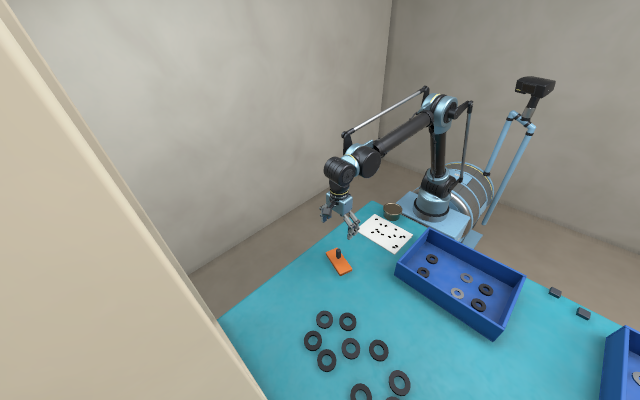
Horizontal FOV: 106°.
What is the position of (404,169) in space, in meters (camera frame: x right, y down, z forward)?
(1.051, -0.380, 3.006)

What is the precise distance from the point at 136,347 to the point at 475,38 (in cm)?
268.7

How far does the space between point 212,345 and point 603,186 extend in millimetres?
2786

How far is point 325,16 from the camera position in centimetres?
183.2

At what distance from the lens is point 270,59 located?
167.0cm

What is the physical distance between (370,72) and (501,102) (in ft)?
3.946

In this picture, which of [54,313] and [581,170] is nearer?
[54,313]

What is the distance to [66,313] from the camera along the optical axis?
12.4 cm

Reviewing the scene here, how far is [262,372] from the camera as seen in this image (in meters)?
0.733

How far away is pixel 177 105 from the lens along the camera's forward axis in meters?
1.395

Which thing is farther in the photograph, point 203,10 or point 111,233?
point 203,10

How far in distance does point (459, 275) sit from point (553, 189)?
1867 millimetres

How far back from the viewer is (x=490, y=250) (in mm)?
1975

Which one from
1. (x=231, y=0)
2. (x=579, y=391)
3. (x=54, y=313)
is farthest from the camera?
(x=231, y=0)

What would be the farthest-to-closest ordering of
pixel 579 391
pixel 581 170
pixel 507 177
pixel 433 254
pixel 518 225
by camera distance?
pixel 518 225, pixel 581 170, pixel 507 177, pixel 433 254, pixel 579 391

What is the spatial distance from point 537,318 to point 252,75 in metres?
1.901

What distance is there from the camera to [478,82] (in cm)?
209.3

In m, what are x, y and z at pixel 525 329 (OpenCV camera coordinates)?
(0.673, 0.424, 0.791)

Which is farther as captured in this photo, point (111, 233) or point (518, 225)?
point (518, 225)

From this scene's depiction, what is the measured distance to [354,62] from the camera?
88.53 inches

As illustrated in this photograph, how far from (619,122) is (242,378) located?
103.25 inches

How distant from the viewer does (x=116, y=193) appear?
118 millimetres

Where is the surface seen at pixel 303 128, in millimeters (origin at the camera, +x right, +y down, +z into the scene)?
(-147, -635, 2146)
